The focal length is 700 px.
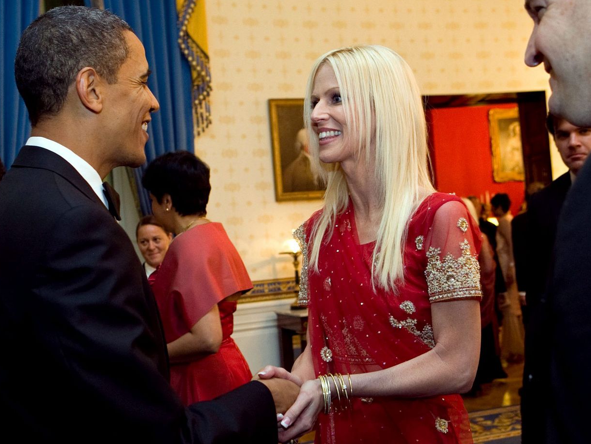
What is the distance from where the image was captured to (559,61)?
46.3 inches

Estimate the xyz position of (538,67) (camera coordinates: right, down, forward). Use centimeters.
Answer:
(291, -184, 832)

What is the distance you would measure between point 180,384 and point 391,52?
1.81 meters

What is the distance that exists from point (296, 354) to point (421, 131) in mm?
5069

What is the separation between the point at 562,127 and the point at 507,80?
16.5 ft

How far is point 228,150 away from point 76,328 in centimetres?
566

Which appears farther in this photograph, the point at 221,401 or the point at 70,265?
the point at 221,401

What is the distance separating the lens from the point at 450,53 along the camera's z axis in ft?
25.7

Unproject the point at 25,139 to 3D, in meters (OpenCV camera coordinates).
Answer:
(-2.30, -0.70, 5.98)

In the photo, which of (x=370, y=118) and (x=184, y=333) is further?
(x=184, y=333)

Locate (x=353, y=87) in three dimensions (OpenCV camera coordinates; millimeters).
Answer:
(182, -419, 2169)

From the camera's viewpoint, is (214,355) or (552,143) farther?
(552,143)

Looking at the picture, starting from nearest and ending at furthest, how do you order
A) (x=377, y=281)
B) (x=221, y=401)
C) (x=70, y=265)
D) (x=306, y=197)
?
(x=70, y=265) → (x=221, y=401) → (x=377, y=281) → (x=306, y=197)

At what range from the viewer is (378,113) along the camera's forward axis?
2156 millimetres

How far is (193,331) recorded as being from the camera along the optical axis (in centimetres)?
308

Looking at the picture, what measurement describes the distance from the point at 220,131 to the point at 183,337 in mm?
4097

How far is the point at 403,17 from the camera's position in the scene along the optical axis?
25.0 feet

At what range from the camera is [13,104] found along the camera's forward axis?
585cm

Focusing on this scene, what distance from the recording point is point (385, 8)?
24.8 feet

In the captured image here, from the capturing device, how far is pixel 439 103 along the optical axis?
775cm

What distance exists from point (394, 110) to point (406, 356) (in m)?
0.74

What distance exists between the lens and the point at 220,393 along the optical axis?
316cm

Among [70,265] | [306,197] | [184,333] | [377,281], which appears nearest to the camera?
[70,265]
